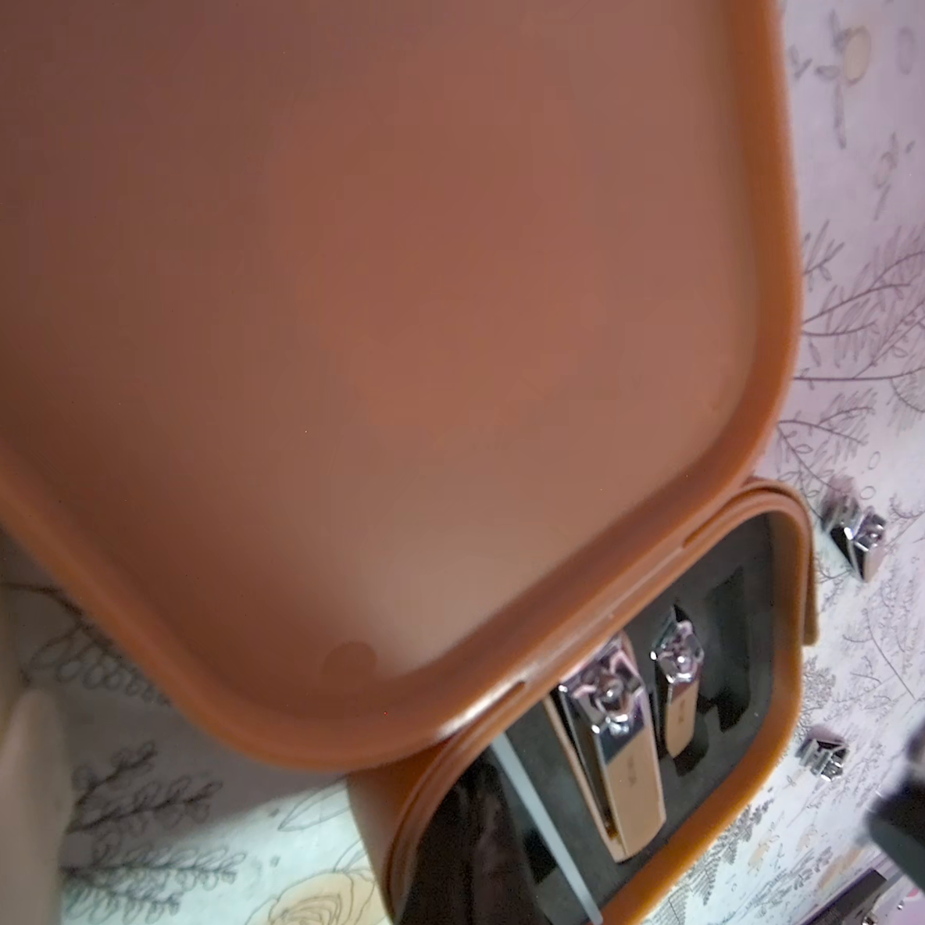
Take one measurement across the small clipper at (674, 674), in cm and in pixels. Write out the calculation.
Physical size ~ 3.1 cm
Opposite edges: (664, 748), (683, 612)
Size in pixels = sqrt((683 - 664)**2 + (748 - 612)**2) = 137 px
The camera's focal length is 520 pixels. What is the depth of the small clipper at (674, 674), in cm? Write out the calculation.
Distance from the camera = focal length * physical size / size in pixels = 520 * 3.1 / 137 = 11.8 cm
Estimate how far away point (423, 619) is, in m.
0.079
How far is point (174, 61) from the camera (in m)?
0.048
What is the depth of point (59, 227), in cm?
4.7
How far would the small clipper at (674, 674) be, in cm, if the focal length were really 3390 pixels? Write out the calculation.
Distance from the camera = focal length * physical size / size in pixels = 3390 * 3.1 / 137 = 76.7 cm
